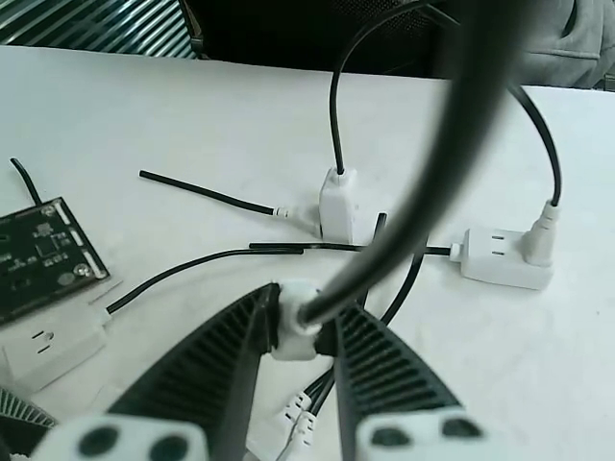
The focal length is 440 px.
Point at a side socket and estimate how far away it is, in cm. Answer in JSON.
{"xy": [495, 257], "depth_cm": 25.4}
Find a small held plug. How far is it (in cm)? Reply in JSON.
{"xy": [293, 322], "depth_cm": 12.2}
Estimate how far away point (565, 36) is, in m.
0.466
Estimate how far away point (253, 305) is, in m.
0.121
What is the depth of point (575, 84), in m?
0.502
